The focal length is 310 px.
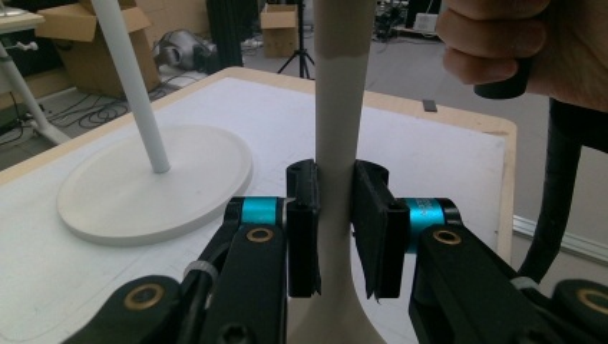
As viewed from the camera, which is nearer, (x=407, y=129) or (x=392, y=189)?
(x=392, y=189)

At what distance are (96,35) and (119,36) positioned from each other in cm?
192.3

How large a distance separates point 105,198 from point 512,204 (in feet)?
1.389

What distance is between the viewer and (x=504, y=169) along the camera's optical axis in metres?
0.369

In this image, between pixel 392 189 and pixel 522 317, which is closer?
pixel 522 317

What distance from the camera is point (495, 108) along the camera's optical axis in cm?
190.7

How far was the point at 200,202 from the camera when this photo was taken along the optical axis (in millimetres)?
311

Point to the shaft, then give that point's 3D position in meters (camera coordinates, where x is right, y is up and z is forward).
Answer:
(333,108), at (0.009, 0.019, 0.094)

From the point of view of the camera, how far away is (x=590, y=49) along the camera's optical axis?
143 mm

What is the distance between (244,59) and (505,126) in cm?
239.8

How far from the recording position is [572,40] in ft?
0.474

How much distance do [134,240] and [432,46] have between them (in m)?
3.251

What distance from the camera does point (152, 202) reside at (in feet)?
1.024

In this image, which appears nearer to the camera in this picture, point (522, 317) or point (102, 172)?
point (522, 317)

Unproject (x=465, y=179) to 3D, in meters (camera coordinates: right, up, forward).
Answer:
(0.185, -0.011, 0.352)

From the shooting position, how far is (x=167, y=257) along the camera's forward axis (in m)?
0.273

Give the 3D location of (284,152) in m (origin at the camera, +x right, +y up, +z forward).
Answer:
(-0.023, 0.023, 0.402)

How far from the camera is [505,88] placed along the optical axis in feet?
0.500
